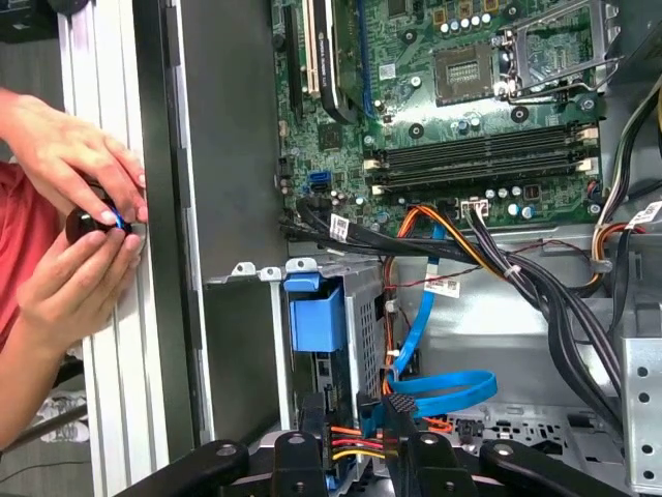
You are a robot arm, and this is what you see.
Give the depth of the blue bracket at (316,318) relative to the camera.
Its depth is about 21 cm.

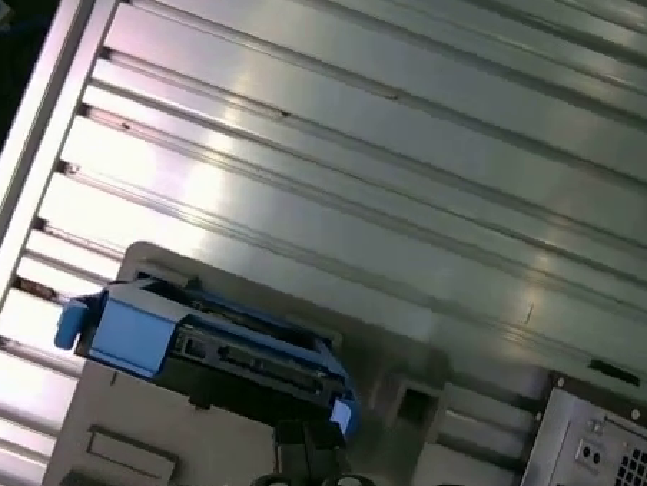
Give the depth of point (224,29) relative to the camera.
Its depth is about 37 cm.

